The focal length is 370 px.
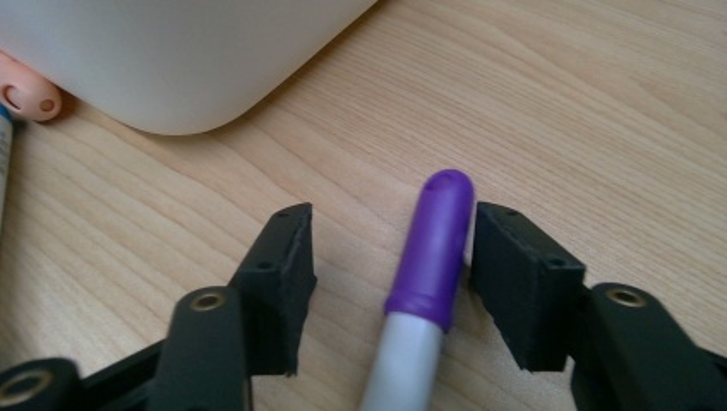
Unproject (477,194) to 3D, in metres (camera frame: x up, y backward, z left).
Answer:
(0.004, -0.123, -0.038)

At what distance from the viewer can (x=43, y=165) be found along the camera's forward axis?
0.129m

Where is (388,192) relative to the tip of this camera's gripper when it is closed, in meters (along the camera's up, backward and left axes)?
(0.011, -0.011, 0.000)

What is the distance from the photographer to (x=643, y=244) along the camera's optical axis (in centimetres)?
11.5

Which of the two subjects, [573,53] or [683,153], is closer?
[683,153]

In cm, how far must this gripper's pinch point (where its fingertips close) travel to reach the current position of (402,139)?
3.8

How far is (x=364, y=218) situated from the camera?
0.119 m

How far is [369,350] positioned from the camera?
0.323ft

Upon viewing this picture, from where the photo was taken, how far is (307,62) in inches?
6.14

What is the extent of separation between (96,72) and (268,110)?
0.055 metres

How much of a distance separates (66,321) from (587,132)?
0.179 m

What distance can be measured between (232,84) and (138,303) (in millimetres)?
70

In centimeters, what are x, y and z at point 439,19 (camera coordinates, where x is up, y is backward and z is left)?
(8.6, -17.2, -3.6)

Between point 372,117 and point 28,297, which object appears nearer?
point 28,297

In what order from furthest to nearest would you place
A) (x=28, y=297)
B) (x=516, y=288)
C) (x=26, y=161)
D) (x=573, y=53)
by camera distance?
(x=573, y=53), (x=26, y=161), (x=28, y=297), (x=516, y=288)

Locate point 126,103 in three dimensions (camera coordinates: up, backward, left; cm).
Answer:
(3.1, -11.2, 7.1)

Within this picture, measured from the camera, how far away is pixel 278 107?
143 mm

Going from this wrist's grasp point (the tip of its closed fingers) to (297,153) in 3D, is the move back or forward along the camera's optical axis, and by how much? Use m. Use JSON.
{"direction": "forward", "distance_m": 0.019}

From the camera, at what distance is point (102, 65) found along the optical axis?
0.100m

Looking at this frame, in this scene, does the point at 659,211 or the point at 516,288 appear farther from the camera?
the point at 659,211

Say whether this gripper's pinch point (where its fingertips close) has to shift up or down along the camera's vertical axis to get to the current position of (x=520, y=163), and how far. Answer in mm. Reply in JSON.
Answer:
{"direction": "up", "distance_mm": 21}

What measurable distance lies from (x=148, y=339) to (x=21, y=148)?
3.62 inches

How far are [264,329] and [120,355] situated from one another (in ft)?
0.187

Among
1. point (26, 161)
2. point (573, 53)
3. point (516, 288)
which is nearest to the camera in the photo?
point (516, 288)

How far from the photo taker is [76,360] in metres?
0.096

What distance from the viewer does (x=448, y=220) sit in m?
0.091

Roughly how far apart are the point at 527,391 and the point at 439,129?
0.088 metres
